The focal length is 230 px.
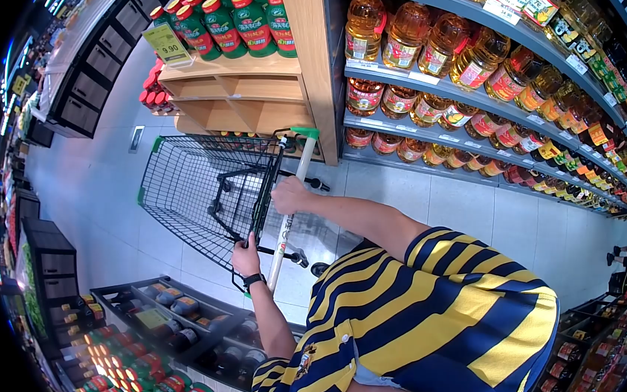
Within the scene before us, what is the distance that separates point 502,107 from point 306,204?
2.639 feet

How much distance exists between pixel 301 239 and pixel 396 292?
1.212 meters

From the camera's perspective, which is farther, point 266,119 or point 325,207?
point 266,119

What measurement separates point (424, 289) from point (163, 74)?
1.014 m

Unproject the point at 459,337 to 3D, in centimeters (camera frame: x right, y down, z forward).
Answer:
(13.1, 13.5, 15.0)

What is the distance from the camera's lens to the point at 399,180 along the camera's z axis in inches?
57.00

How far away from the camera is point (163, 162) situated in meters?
0.974

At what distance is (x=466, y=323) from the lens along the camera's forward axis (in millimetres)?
158

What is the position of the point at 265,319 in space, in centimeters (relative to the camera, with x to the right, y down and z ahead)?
(-11.9, 29.5, 48.3)

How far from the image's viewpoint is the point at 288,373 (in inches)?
10.62

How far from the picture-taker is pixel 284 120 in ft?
3.736

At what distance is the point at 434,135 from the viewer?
3.186 ft

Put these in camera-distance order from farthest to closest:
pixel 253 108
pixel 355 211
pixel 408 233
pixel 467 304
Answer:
pixel 253 108 > pixel 355 211 > pixel 408 233 > pixel 467 304

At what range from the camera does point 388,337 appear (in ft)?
0.659

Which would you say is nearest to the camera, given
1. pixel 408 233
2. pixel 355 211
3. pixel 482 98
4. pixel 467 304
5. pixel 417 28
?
pixel 467 304

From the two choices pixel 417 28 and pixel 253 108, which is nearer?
pixel 417 28

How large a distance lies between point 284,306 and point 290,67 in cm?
140.3

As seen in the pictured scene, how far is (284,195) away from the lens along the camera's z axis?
1.902ft

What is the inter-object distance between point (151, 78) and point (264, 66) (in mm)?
858

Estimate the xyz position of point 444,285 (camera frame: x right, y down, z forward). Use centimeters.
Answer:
(14.2, 10.1, 20.9)

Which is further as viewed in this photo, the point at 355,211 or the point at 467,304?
the point at 355,211

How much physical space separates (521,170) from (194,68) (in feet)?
6.136

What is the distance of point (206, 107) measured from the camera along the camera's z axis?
1134mm
